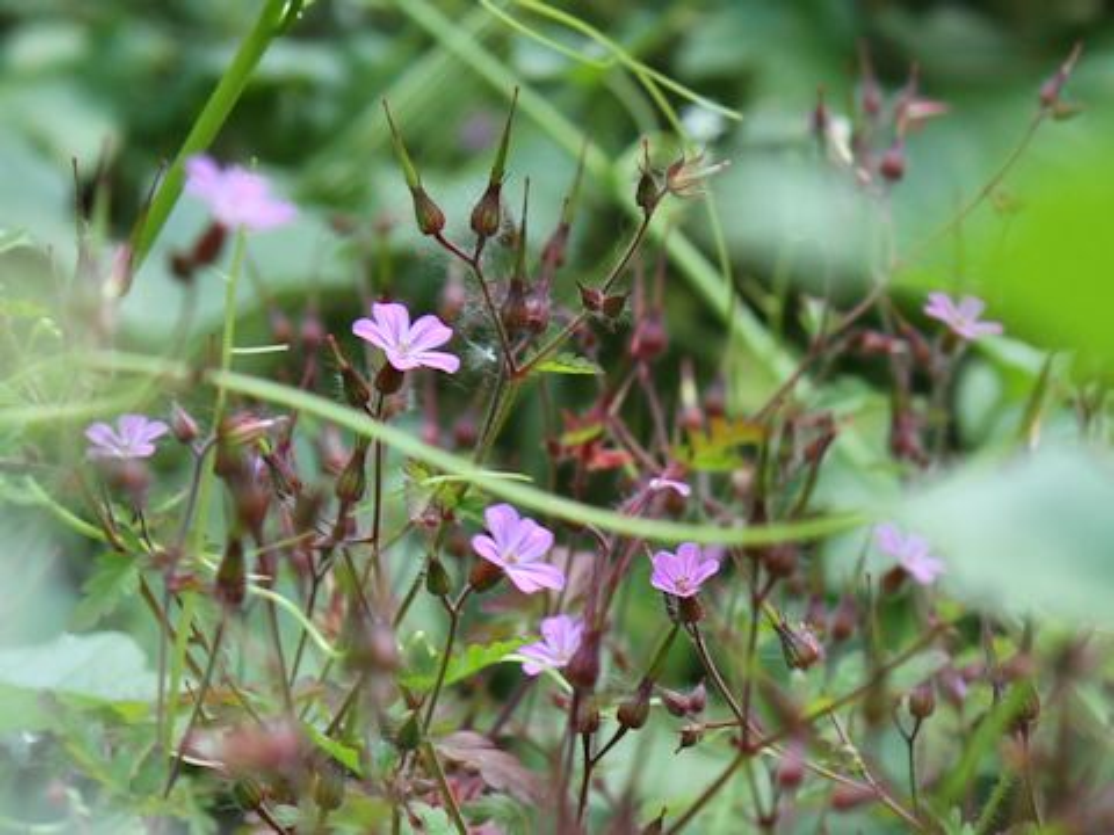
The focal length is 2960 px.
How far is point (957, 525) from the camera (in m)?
0.286
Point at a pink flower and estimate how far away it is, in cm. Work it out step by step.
Pixel: (235, 195)
Endpoints: (186, 170), (288, 221)
Span in the image = sqrt((288 - 186)**2 + (221 - 170)**2) = 114 px
Actual span ~ 1.4 cm
Distance from the camera = focal length * actual span / span in the image = 2960 * 1.4 / 114 = 36.4 cm
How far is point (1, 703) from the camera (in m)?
0.416
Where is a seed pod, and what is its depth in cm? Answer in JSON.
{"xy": [233, 576], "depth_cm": 36.2}
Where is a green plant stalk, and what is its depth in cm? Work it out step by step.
Pixel: (488, 478)
Endpoints: (84, 360), (864, 520)
Span in the image = sqrt((864 - 84)**2 + (520 - 360)**2) = 796 px
Actual span ~ 9.9 cm
Distance from the camera = focal length * actual span / span in the image = 2960 * 9.9 / 796 = 36.8 cm
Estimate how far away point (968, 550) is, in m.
0.282
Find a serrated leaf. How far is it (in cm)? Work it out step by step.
Pixel: (465, 664)
Endpoints: (402, 685), (532, 639)
Span in the image = sqrt((532 - 402)**2 + (685 - 639)**2) = 138 px
Actual span ~ 1.9 cm
Distance from the camera = focal length * actual span / span in the image = 2960 * 1.9 / 138 = 40.8 cm
